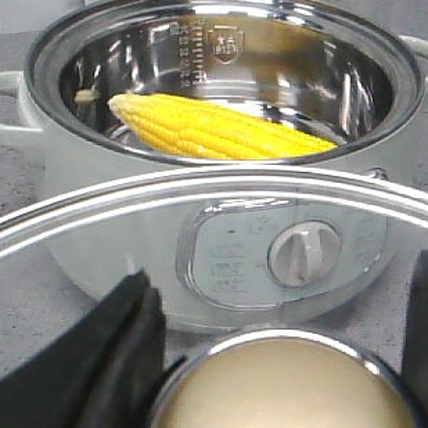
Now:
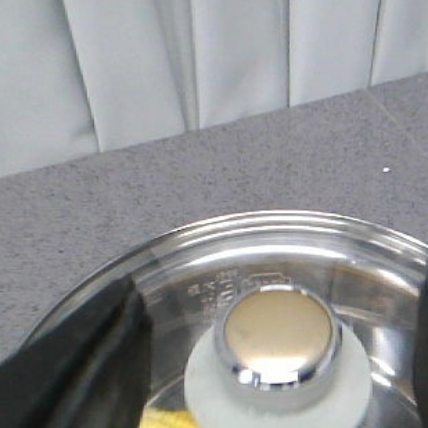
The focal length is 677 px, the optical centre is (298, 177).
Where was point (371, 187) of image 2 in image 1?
hidden
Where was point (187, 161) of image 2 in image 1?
hidden
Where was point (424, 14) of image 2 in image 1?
out of view
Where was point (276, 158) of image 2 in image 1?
hidden
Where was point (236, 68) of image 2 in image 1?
out of view
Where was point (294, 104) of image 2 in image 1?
hidden
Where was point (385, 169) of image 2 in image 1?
hidden
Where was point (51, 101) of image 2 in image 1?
out of view
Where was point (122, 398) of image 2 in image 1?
on the gripper
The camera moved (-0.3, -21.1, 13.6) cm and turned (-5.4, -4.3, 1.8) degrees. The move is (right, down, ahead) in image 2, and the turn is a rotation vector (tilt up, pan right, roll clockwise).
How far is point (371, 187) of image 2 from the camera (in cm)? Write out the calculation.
Match in image 1: hidden, so can't triangulate
Estimated depth ≈ 59.1 cm
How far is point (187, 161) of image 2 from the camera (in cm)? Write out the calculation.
Match in image 1: hidden, so can't triangulate
Estimated depth ≈ 61.5 cm
